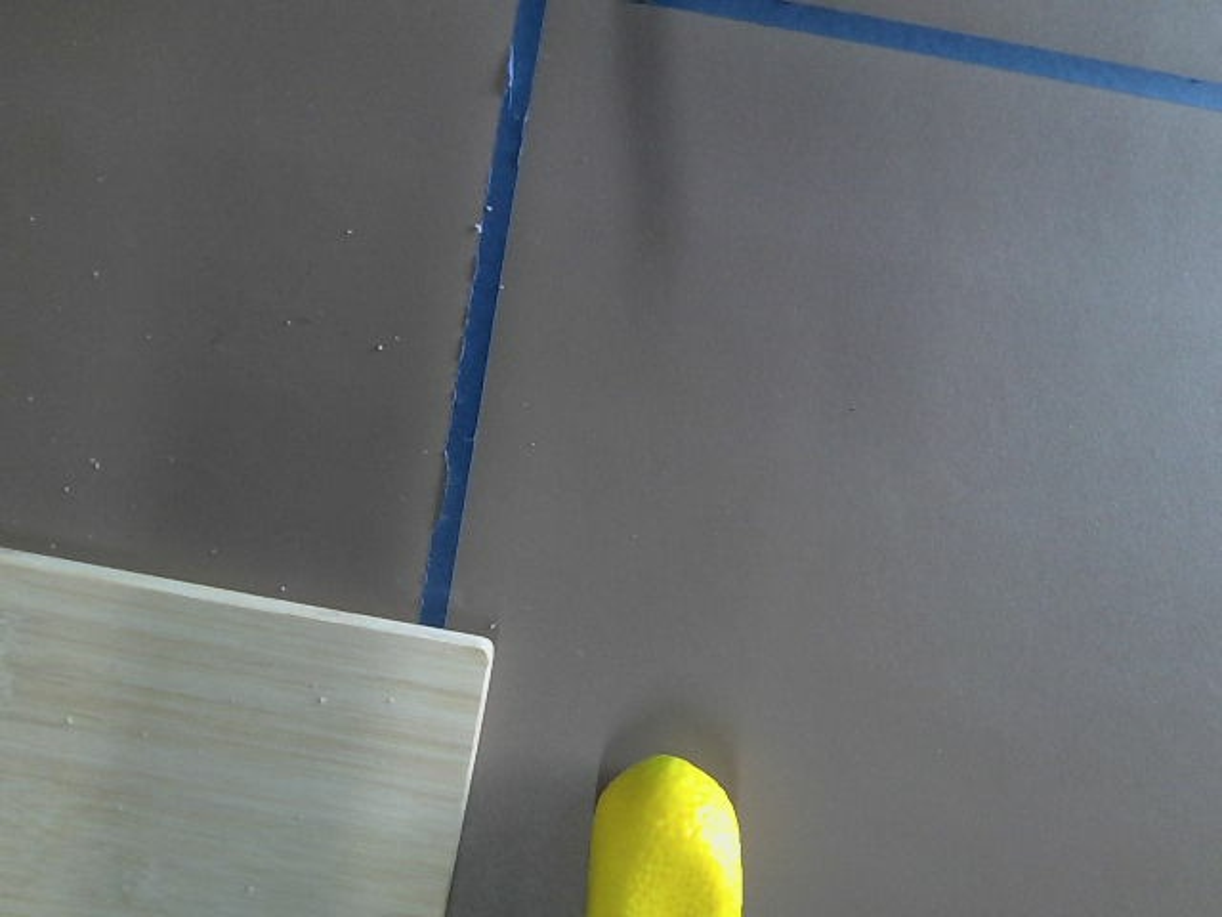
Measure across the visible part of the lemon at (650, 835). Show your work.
Actual span ≈ 5.0 cm
Endpoints: (592, 835), (737, 835)
Span in the image = 737 - 592 = 145 px
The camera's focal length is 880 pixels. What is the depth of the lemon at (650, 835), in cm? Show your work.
Distance from the camera = focal length * actual span / span in the image = 880 * 5.0 / 145 = 30.3 cm
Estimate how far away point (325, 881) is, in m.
0.319
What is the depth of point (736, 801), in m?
0.334
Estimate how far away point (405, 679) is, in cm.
31.8
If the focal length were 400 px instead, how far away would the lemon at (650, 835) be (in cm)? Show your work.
Distance from the camera = focal length * actual span / span in the image = 400 * 5.0 / 145 = 13.8 cm
